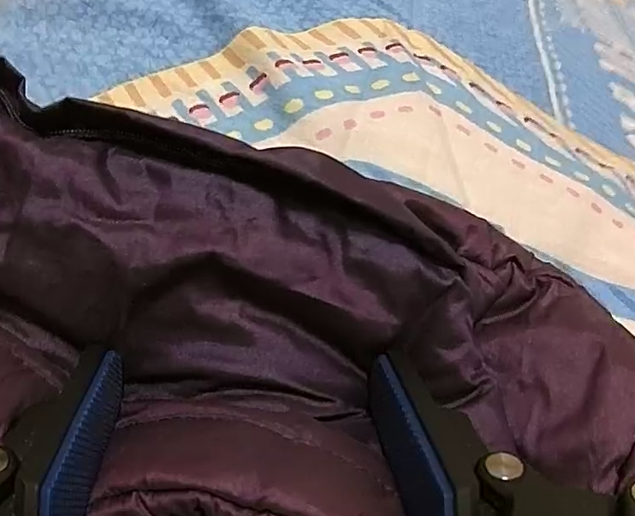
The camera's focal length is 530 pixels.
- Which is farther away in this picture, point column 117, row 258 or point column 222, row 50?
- point column 222, row 50
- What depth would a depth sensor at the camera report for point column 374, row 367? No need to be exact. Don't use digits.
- eleven centimetres
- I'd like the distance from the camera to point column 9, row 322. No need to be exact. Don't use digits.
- ten centimetres
